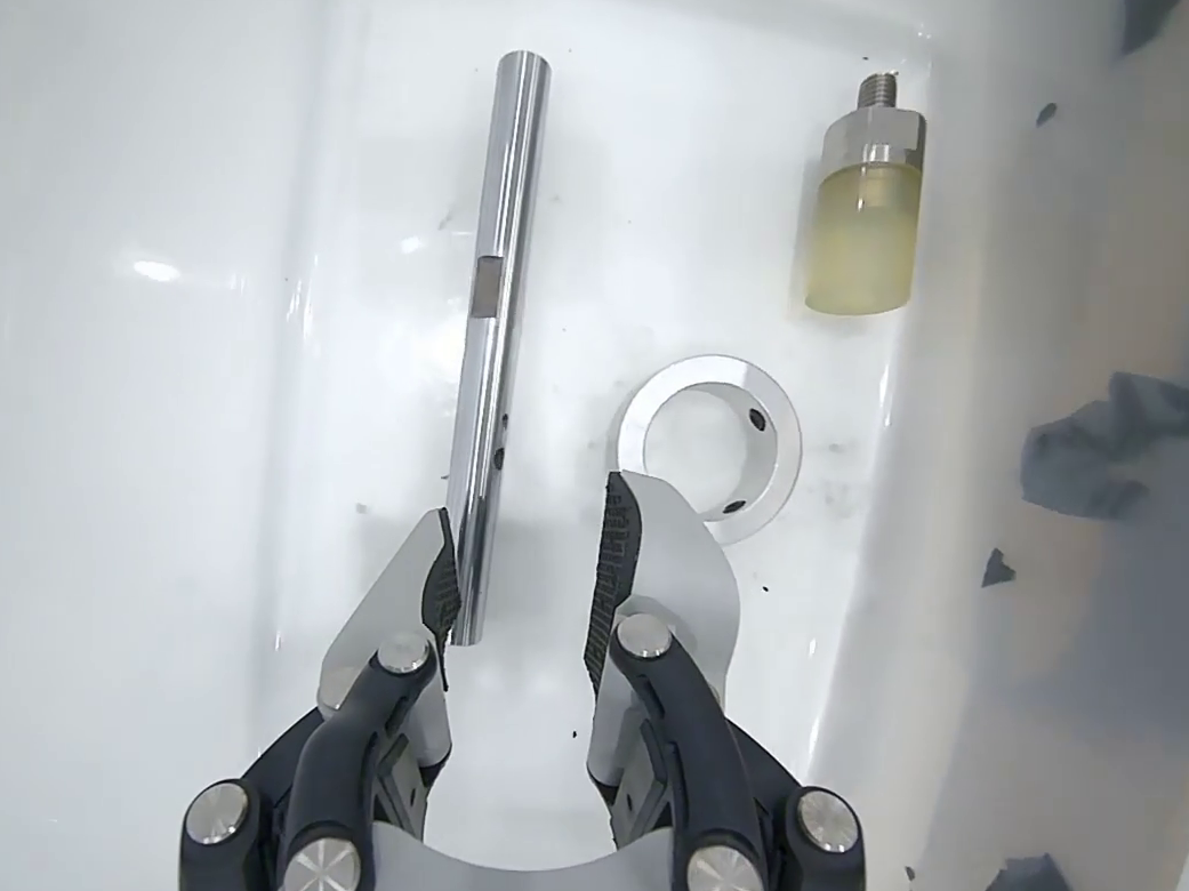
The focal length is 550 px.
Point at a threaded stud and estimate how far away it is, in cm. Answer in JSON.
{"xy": [864, 219], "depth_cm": 13.6}
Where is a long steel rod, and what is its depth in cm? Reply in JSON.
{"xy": [498, 297], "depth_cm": 14.3}
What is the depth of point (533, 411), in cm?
15.2
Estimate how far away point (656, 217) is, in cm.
14.8
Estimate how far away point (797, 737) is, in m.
0.167
